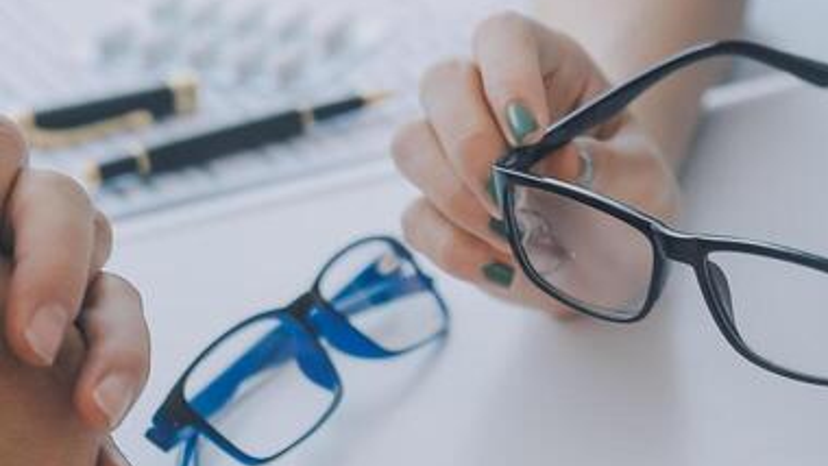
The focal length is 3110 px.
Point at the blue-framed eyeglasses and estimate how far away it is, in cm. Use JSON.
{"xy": [297, 360], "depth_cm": 102.5}
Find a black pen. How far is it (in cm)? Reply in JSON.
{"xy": [225, 140], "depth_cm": 116.9}
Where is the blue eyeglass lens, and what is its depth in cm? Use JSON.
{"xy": [262, 386], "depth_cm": 101.9}
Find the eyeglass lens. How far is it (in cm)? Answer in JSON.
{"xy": [800, 316], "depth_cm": 96.7}
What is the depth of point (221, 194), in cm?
114.7
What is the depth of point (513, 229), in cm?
99.7
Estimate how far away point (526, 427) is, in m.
0.995
